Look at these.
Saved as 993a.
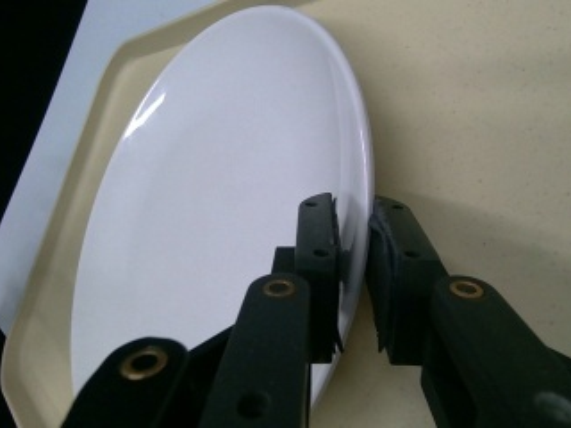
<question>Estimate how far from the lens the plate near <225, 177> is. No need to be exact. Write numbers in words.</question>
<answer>Eighteen centimetres.</answer>
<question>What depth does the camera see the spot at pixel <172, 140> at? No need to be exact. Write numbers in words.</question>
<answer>Twenty-two centimetres.</answer>
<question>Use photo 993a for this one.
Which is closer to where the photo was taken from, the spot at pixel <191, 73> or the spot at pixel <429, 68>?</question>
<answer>The spot at pixel <429, 68>.</answer>
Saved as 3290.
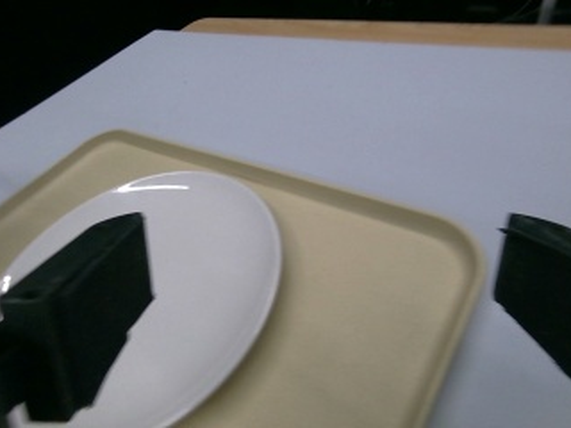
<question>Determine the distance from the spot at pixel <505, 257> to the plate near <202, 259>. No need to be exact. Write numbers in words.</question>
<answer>Twenty-one centimetres.</answer>
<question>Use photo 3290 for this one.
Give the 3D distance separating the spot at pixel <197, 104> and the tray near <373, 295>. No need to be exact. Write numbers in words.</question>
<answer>Thirty centimetres.</answer>
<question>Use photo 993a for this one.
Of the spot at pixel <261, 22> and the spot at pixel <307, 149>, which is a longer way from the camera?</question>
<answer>The spot at pixel <261, 22>.</answer>
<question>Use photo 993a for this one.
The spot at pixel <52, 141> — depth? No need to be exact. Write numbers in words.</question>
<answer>Forty-one centimetres.</answer>
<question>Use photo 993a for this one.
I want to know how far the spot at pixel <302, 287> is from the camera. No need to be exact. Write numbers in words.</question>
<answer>Seven centimetres.</answer>
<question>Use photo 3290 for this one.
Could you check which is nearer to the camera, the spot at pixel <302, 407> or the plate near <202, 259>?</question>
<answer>The spot at pixel <302, 407>.</answer>
